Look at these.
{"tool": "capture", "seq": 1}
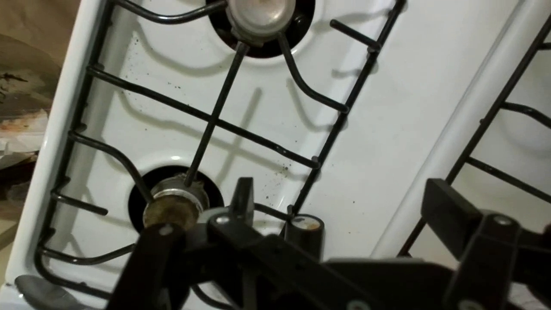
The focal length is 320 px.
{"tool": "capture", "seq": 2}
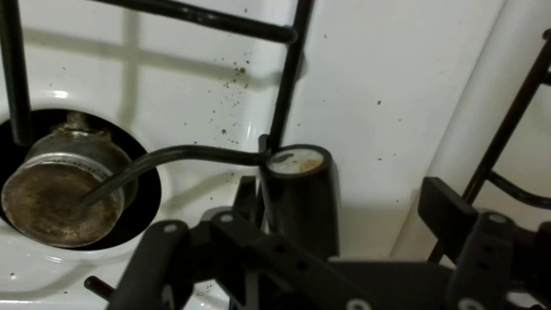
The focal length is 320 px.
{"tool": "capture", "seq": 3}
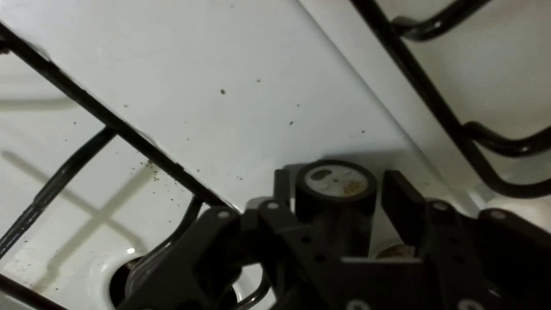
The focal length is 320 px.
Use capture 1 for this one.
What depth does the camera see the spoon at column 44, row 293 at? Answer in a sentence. From where the picture was taken, the spoon at column 44, row 293 is about 30.6 centimetres away.
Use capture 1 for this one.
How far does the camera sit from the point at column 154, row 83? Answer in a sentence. The camera is separated from the point at column 154, row 83 by 30.6 centimetres.
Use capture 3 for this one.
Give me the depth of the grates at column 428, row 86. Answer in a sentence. In camera coordinates, the grates at column 428, row 86 have a depth of 13.3 centimetres.
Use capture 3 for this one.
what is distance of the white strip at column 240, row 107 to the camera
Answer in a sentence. From the lens, the white strip at column 240, row 107 is about 15.5 centimetres away.
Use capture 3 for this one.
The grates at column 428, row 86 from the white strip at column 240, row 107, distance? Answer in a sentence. The distance from the grates at column 428, row 86 to the white strip at column 240, row 107 is 8.5 centimetres.
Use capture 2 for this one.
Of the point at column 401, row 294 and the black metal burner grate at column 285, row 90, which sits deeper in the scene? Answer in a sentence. Measured from the camera, the farther of the point at column 401, row 294 and the black metal burner grate at column 285, row 90 is the black metal burner grate at column 285, row 90.
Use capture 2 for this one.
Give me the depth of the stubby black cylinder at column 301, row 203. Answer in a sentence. The camera sees the stubby black cylinder at column 301, row 203 at a depth of 16.8 centimetres.
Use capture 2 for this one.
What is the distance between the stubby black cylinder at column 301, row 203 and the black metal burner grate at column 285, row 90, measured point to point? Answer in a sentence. The 3D distance between the stubby black cylinder at column 301, row 203 and the black metal burner grate at column 285, row 90 comes to 6.1 centimetres.
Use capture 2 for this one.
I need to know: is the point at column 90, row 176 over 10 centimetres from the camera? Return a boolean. True
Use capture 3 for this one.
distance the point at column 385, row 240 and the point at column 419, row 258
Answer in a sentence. The actual distance between the point at column 385, row 240 and the point at column 419, row 258 is close to 8.6 centimetres.
